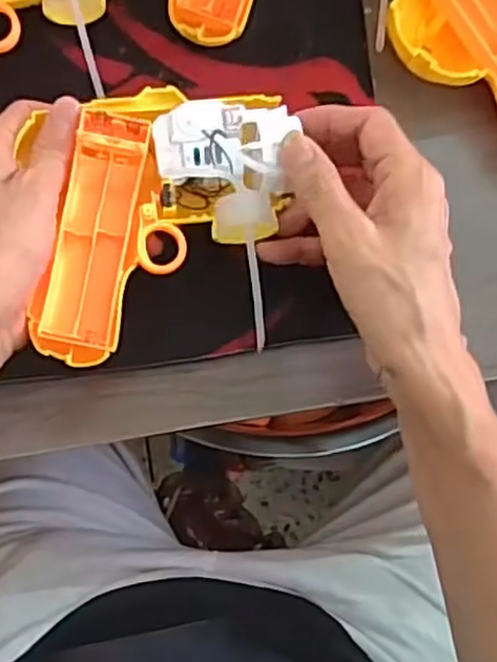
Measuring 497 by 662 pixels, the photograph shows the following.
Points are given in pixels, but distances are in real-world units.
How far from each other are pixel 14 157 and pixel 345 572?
33.0cm

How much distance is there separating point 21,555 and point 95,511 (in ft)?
0.213

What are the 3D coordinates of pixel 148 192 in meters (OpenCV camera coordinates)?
(-0.049, -0.065, 0.351)

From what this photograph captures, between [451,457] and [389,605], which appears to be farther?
[389,605]

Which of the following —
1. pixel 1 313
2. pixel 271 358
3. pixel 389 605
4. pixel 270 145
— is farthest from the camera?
pixel 389 605

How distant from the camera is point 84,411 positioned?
1.201 ft

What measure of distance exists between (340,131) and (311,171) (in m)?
0.036

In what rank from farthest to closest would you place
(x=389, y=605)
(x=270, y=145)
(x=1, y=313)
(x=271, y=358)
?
(x=389, y=605)
(x=271, y=358)
(x=270, y=145)
(x=1, y=313)

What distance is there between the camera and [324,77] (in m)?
0.403

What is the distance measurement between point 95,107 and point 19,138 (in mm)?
39

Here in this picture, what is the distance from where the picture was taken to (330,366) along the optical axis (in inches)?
14.99

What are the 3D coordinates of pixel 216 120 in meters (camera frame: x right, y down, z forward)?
(-0.017, -0.098, 0.351)

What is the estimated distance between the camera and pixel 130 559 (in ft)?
1.524

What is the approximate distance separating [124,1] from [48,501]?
0.331 m

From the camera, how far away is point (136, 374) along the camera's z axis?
0.371m

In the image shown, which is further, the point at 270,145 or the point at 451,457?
the point at 270,145

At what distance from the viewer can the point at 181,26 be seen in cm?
39.4

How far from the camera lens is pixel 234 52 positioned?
1.321 ft

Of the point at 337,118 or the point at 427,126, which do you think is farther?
the point at 427,126

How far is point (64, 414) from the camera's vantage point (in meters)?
0.365

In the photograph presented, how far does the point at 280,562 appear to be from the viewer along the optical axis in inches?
18.65

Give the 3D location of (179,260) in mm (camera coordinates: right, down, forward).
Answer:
(-34, -32, 346)

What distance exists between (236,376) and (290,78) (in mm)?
163
